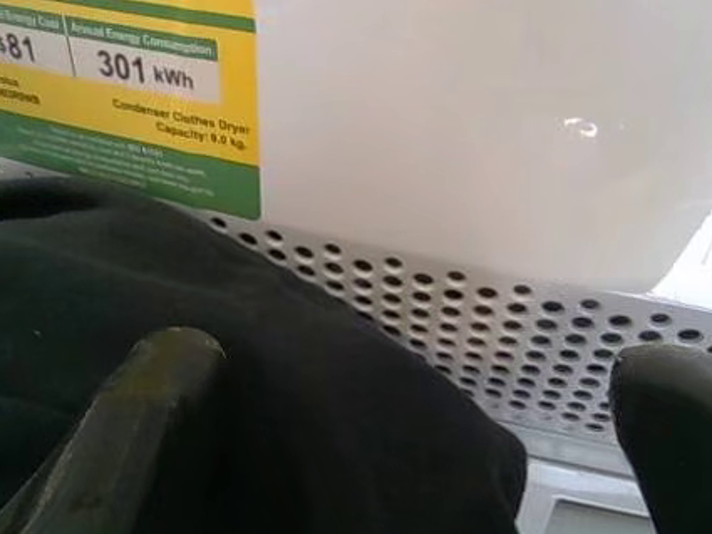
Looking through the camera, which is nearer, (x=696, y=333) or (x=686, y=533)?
(x=686, y=533)

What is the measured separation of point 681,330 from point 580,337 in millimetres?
22

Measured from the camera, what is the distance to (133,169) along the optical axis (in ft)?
0.517

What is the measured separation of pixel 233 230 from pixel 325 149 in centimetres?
3.5

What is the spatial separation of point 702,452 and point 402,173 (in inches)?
3.04

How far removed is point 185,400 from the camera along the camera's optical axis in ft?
0.260

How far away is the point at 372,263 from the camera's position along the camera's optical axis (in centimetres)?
15.1

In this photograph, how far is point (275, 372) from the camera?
11.1 centimetres

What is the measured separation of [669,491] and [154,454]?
6.1cm

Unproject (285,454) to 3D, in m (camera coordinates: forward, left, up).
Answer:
(0.103, 0.011, -0.029)

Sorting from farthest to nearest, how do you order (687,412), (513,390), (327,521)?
1. (513,390)
2. (327,521)
3. (687,412)

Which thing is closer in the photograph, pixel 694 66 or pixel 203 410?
pixel 203 410

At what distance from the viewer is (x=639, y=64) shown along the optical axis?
11.2cm

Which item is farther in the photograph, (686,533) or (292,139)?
(292,139)

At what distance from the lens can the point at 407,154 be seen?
13.1 cm

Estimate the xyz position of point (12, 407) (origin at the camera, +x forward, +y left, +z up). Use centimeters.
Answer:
(9.8, 5.1, -2.1)

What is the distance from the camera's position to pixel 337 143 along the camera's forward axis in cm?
13.4

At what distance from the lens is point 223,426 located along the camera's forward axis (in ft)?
0.319

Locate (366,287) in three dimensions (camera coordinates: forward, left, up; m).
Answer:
(0.161, -0.002, -0.005)

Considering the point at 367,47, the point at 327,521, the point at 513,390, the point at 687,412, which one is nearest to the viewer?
the point at 687,412

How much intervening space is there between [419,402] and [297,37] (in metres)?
0.070

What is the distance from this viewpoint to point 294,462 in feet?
0.334

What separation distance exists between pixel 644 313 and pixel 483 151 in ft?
0.158
